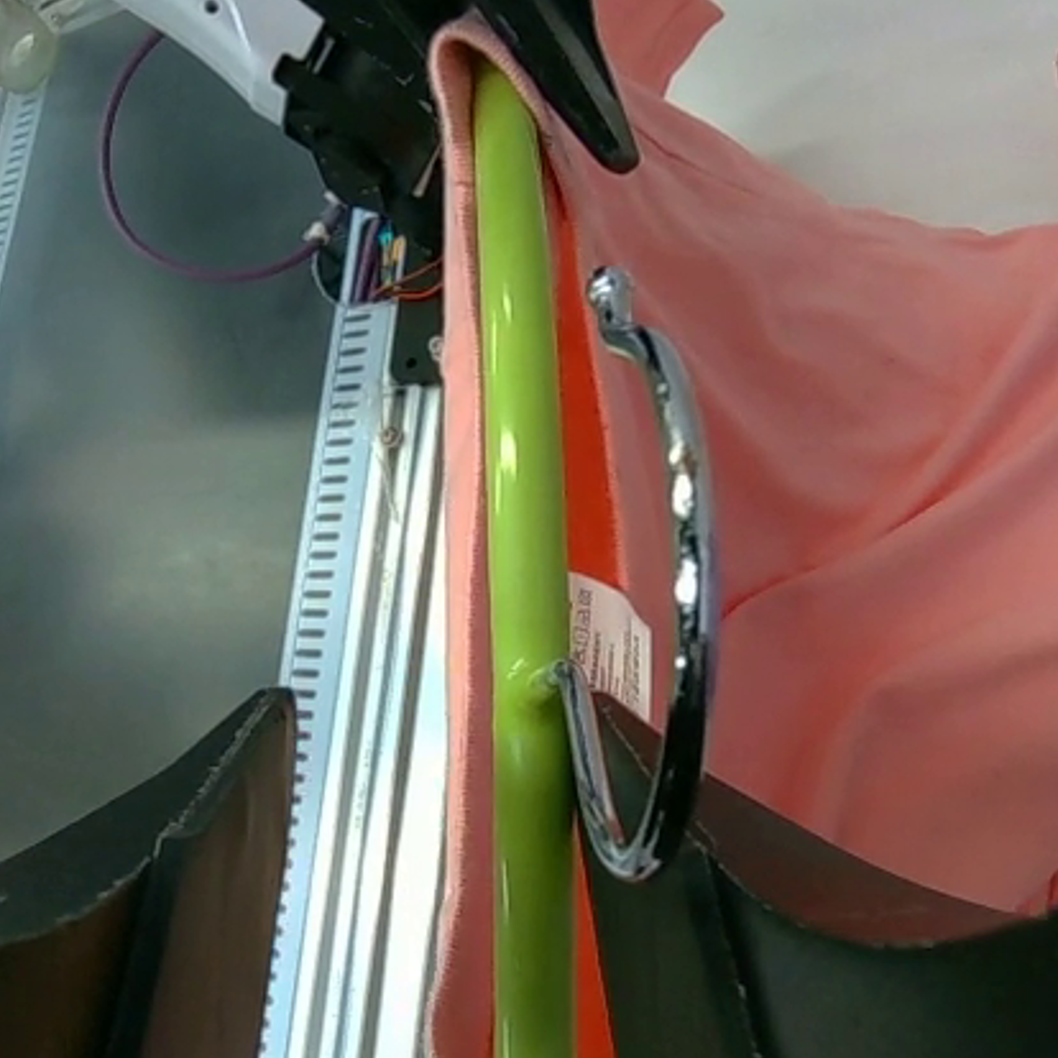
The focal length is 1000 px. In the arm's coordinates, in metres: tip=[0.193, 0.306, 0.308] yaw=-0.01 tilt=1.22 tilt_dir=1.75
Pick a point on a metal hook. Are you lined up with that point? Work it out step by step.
Metal hook: pixel (642, 852)
Spot straight below the gripper: (786, 827)
Offset right in the image ≈ 0.041 m (measured parallel to the ground, though from here the point appears left of the landing spot)
Offset up in the image ≈ -0.023 m
Image right, in the arm's axes = (cos(yaw), sin(yaw)) = (cos(-0.01), sin(-0.01)) = (1.000, -0.010)
Image up, in the arm's axes = (-sin(yaw), cos(yaw)) = (0.010, 1.000)
Move = offset right × image right + offset up × image up = 0.041 × (1.000, -0.010) + (-0.023) × (0.010, 1.000) = (0.041, -0.023) m
New position = tip + move = (0.193, 0.306) + (0.041, -0.023) = (0.234, 0.283) m
Distance to move = √(0.041² + (-0.023)²) = 0.047 m
Lined up (within 0.02 m)? 0.047 ≥ 0.02, so no
